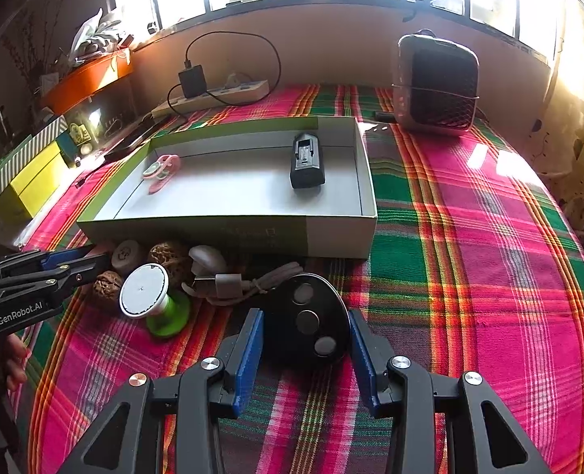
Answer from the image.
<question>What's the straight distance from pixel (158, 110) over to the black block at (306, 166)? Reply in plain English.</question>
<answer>The estimated distance from the black block at (306, 166) to pixel (158, 110) is 443 mm.</answer>
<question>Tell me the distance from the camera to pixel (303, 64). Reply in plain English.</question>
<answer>By my estimate, pixel (303, 64) is 434 mm from the camera.</answer>
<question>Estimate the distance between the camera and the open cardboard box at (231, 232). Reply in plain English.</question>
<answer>Seen from the camera, the open cardboard box at (231, 232) lies at a depth of 142 mm.</answer>
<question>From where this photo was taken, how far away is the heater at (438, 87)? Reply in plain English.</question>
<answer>In this image, the depth of the heater at (438, 87) is roughly 213 mm.</answer>
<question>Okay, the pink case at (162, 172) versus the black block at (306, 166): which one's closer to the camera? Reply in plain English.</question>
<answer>Comparing how far the pink case at (162, 172) and the black block at (306, 166) are from the camera, the nearer is the black block.</answer>
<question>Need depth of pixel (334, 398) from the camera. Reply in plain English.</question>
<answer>Relative to the camera, pixel (334, 398) sits at a depth of 97 mm.</answer>
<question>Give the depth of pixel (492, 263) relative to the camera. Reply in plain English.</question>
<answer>By my estimate, pixel (492, 263) is 132 mm from the camera.</answer>
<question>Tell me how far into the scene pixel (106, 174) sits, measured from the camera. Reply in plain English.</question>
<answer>Relative to the camera, pixel (106, 174) sits at a depth of 297 mm.</answer>
